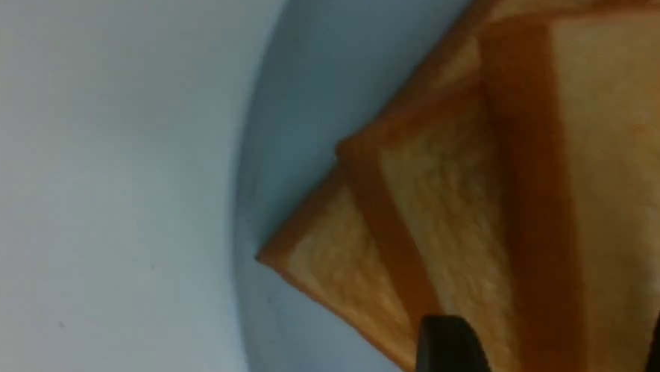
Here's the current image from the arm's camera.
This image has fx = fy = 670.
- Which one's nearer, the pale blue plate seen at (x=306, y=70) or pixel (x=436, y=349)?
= pixel (x=436, y=349)
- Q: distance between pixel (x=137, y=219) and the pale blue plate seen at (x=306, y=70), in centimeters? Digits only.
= 4.8
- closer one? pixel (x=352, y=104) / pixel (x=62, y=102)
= pixel (x=62, y=102)
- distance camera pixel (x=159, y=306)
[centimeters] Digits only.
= 14.1
